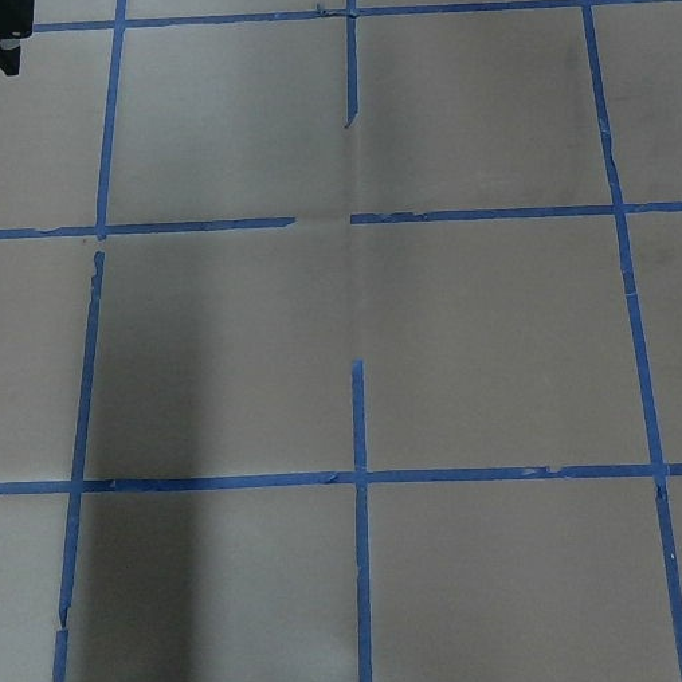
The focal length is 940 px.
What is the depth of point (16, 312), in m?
0.866
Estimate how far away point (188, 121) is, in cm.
94.1
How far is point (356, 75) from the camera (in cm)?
95.0
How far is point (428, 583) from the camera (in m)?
0.747
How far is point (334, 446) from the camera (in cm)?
79.6
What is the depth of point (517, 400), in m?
0.803
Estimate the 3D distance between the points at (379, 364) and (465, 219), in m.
0.160
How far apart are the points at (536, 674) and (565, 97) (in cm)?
52.2
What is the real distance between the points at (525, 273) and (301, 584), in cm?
33.3
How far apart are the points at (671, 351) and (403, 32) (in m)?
0.410
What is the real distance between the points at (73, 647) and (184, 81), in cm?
53.2
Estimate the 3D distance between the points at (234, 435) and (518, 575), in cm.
26.0
